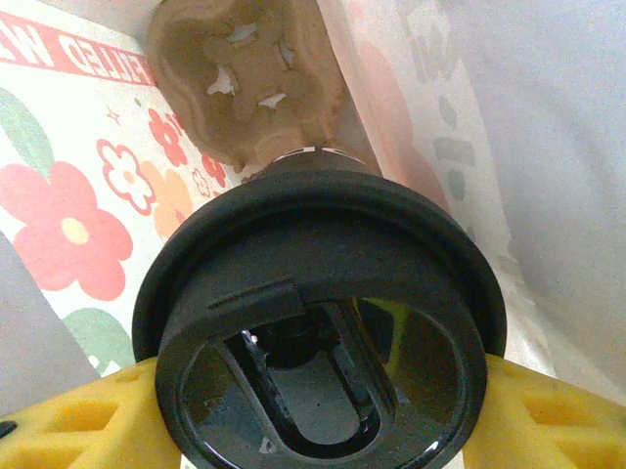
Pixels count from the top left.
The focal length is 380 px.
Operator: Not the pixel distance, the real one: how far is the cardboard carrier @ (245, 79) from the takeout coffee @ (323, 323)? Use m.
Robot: 0.248 meters
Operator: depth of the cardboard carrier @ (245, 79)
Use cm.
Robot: 27.6 centimeters
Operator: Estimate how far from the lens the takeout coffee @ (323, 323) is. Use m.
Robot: 0.071 meters
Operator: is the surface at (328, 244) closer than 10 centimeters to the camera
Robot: yes
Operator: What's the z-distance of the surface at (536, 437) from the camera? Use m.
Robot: 0.061 meters
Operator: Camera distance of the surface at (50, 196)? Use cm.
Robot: 11.1 centimeters
